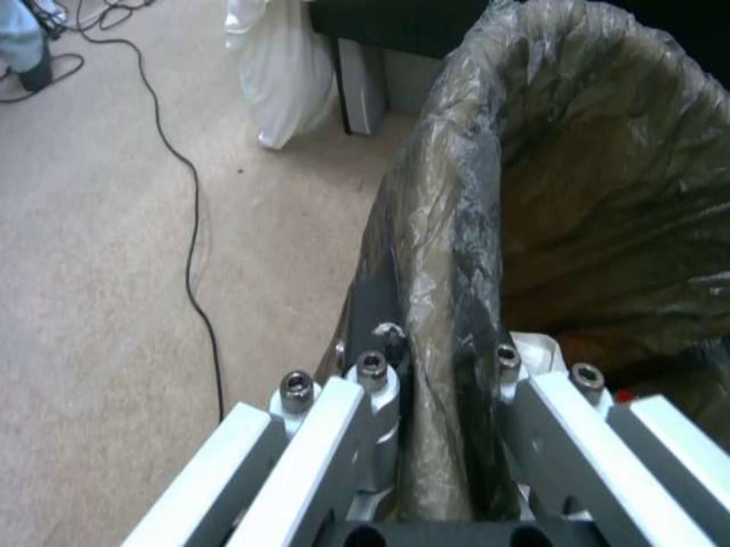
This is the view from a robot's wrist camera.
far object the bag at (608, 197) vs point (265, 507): the bag at (608, 197)
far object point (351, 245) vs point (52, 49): point (52, 49)
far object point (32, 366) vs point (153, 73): point (153, 73)
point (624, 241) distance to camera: 206 mm
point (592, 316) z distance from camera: 230 mm
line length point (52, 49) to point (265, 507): 1869 mm
